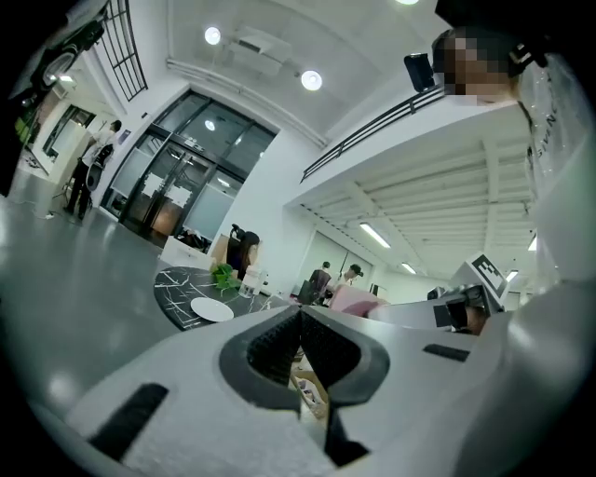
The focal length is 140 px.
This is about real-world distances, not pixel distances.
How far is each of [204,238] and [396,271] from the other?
7227 millimetres

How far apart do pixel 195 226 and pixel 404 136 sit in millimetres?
4227

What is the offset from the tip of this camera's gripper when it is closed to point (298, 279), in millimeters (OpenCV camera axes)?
(3, 1225, 3990)

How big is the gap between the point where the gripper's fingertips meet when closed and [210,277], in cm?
86.2

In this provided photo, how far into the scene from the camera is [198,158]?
3000 mm

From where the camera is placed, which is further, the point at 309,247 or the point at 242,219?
the point at 309,247

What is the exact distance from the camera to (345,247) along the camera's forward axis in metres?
4.813

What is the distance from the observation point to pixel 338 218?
382.7 cm

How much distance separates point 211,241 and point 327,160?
11.255ft

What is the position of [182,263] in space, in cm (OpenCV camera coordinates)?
(-230.6, 52.1, 233.8)

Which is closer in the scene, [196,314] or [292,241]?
[196,314]

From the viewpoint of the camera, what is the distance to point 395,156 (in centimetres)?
121.8

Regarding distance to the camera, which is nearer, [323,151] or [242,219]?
[242,219]

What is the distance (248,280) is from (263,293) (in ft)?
0.855

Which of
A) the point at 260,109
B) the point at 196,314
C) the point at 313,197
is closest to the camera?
the point at 196,314

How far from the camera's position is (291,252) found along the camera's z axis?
12.738 ft

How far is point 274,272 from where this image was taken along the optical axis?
3636 mm

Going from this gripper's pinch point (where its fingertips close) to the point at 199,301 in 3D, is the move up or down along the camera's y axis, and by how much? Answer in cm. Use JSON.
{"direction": "down", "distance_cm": 17.8}

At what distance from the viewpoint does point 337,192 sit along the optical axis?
2713 mm

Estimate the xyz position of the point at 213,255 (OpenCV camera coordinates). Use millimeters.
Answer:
(-1907, 418, 2894)

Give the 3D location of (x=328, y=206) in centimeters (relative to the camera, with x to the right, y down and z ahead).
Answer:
(75.4, -77.5, 342.7)

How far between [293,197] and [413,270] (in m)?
4.689

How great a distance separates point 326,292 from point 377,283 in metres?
4.674

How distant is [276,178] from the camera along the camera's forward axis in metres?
3.650

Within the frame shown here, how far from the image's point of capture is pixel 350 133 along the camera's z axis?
9.678 ft

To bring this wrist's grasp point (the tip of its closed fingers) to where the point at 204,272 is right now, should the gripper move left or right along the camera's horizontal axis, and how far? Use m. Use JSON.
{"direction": "left", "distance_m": 0.595}

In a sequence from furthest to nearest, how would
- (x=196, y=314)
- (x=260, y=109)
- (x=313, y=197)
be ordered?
(x=260, y=109) → (x=313, y=197) → (x=196, y=314)
